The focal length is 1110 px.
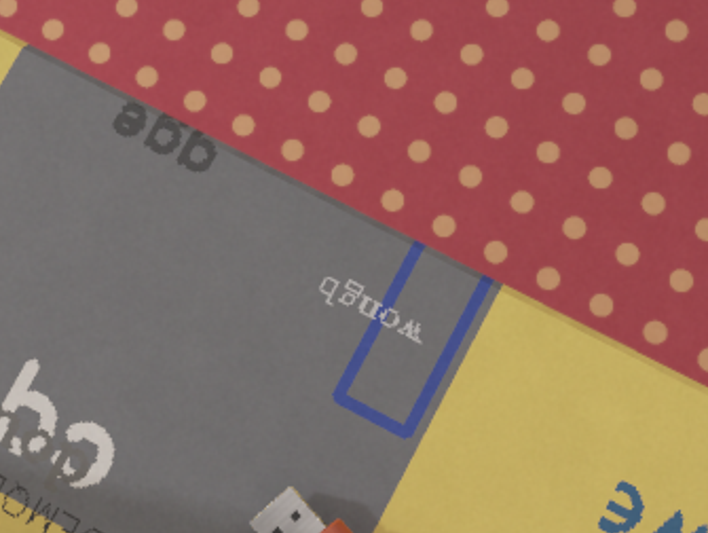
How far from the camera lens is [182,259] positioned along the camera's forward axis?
0.255 m

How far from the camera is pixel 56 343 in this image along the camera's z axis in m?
0.252

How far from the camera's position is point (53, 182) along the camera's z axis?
10.24 inches

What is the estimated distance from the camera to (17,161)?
10.29 inches

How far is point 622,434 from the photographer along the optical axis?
0.796 ft

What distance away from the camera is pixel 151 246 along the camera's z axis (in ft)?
0.840

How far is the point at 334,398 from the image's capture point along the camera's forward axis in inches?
9.72

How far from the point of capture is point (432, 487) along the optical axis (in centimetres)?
24.2

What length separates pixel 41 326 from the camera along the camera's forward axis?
253 millimetres
